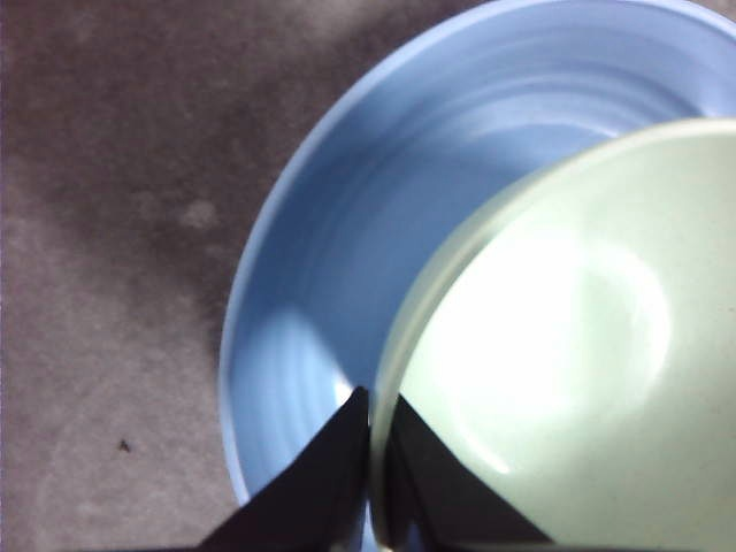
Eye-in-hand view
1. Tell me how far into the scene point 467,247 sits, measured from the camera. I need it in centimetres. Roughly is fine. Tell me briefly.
Approximately 9 centimeters.
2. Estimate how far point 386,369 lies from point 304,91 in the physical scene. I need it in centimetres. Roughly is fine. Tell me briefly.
Estimated: 9 centimeters.
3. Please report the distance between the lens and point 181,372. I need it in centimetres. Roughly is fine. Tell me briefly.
Around 15 centimeters.
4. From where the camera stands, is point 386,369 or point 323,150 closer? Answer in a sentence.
Point 386,369 is in front.
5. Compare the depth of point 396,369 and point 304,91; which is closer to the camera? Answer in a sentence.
Point 396,369 is closer.
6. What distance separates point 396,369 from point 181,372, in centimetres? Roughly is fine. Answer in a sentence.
That's roughly 8 centimeters.
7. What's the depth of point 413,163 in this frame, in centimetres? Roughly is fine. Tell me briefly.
15 centimeters.
